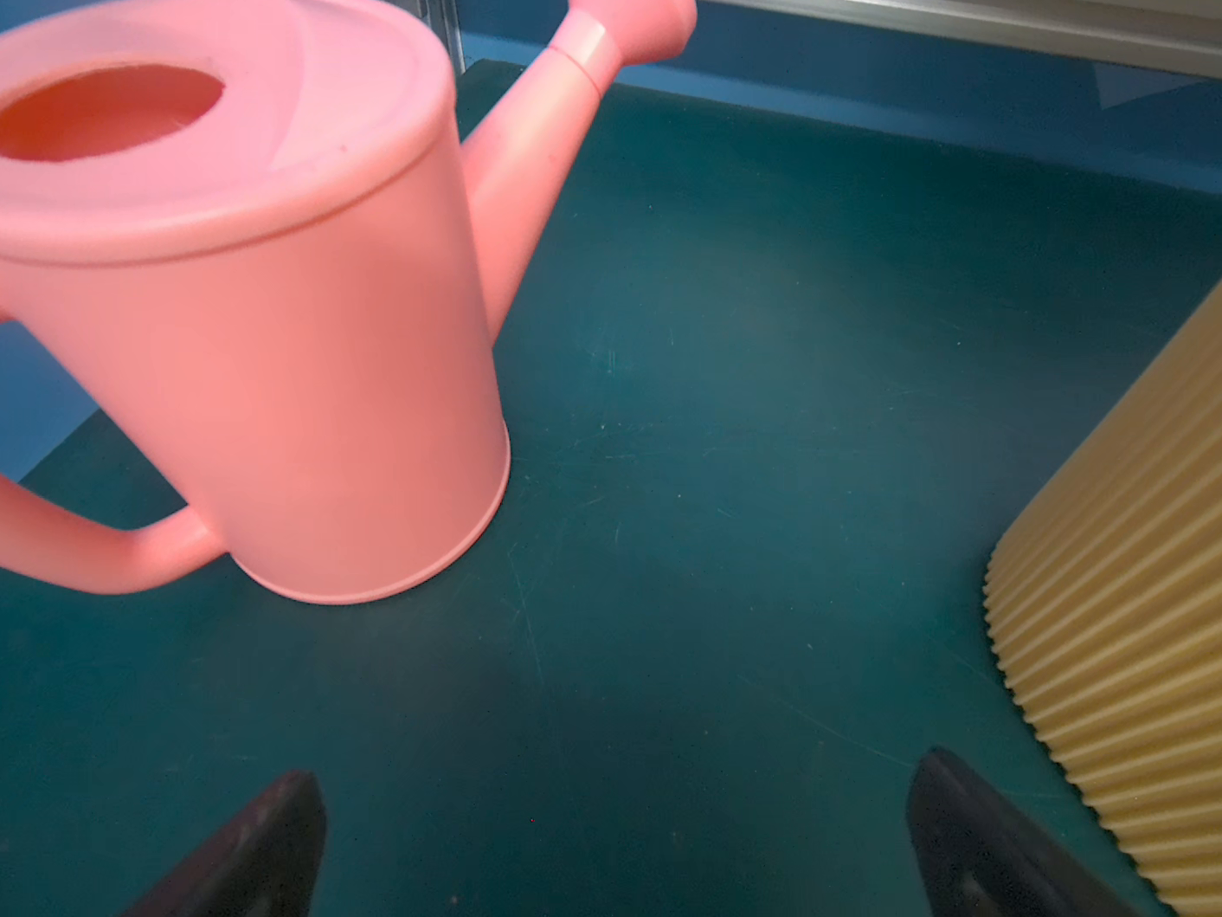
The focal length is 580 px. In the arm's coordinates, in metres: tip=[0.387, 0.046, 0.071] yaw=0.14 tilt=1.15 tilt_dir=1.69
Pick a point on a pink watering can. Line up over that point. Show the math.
Pink watering can: at (188, 178)
Spot straight below the gripper: (587, 847)
Error right in the picture: about -0.068 m
Error up in the picture: about 0.071 m
Picture right, in the arm's axes = (cos(yaw), sin(yaw)) = (cos(0.14), sin(0.14)) = (0.990, 0.140)
Picture up, in the arm's axes = (-sin(yaw), cos(yaw)) = (-0.140, 0.990)
Move = error right * picture right + error up * picture up = -0.068 * (0.990, 0.140) + 0.071 * (-0.140, 0.990) = (-0.077, 0.061) m
New position = tip + move = (0.387, 0.046) + (-0.077, 0.061) = (0.310, 0.107) m
Length of the move = sqrt((-0.077)^2 + 0.061^2) = 0.098 m
Lined up to begin with (within 0.02 m)? 0.098 >= 0.02, so no
